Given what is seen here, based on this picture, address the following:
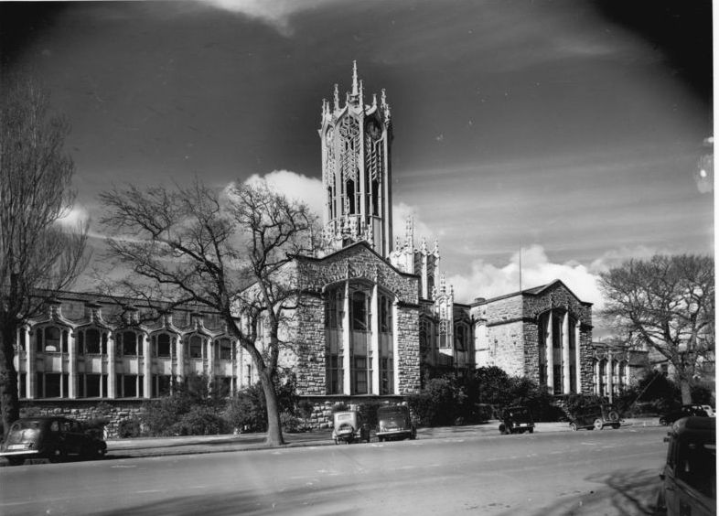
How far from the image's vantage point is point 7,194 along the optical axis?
21.8 m

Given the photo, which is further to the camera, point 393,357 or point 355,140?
point 355,140

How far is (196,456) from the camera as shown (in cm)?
2123

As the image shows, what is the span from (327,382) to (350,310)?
12.0 feet

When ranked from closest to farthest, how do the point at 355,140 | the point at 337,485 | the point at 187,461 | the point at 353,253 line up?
1. the point at 337,485
2. the point at 187,461
3. the point at 353,253
4. the point at 355,140

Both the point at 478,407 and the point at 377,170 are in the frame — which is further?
the point at 377,170

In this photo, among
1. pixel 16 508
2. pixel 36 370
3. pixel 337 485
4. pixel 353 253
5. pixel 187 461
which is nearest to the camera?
pixel 16 508

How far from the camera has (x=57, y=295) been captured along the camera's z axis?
2645 centimetres

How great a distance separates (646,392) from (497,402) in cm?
914

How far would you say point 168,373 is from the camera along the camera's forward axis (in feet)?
108

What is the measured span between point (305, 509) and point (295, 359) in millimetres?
20329

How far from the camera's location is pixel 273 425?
25.7 meters

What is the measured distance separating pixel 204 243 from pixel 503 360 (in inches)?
863

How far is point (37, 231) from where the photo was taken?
21.9m

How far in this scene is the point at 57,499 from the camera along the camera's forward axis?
42.8ft

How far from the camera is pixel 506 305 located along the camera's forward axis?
4206 centimetres

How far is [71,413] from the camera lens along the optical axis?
96.2ft

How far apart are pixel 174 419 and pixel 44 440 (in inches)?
409

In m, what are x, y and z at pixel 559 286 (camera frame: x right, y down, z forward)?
(11.91, 1.72, 43.03)

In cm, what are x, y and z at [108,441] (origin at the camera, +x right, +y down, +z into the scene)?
(-953, 696, 2739)

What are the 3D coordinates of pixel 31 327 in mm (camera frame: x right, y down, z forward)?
(-13322, 2843, 29328)

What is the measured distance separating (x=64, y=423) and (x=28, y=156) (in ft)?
26.5

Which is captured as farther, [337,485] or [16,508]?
[337,485]
